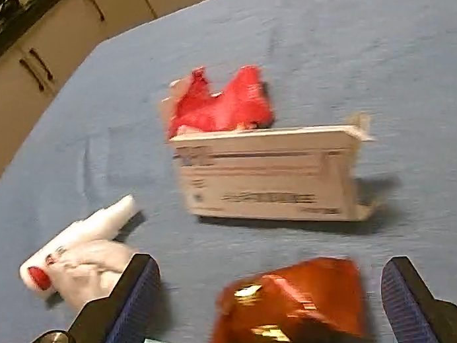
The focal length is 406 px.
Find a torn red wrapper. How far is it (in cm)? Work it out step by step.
Pixel: (221, 102)
Opposite edges: (168, 105), (267, 93)
Size in the image = √((267 − 168)² + (105 − 93)²) = 100 px
Physical size ≈ 7.4 cm
Depth = focal length × physical size / size in the image = 406 × 7.4 / 100 = 30.0 cm
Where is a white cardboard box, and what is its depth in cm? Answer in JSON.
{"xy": [271, 182], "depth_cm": 20.7}
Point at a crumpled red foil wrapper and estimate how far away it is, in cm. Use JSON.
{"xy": [291, 308], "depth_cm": 15.4}
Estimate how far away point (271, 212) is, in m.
0.215
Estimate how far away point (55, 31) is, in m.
1.198
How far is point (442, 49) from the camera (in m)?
0.279
